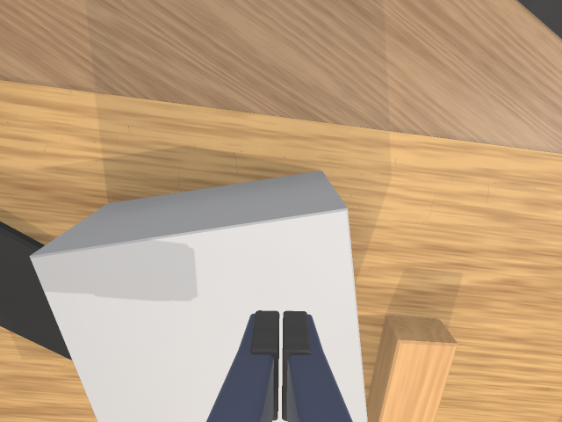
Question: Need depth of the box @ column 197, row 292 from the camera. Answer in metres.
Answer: 0.158 m

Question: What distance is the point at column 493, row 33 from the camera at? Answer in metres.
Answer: 0.202 m

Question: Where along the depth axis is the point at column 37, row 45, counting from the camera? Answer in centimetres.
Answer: 19.7 cm

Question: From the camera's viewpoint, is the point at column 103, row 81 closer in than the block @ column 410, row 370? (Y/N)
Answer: Y

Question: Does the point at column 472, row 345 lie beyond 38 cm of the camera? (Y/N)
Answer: N

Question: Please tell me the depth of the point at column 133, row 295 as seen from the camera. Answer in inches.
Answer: 6.2 in

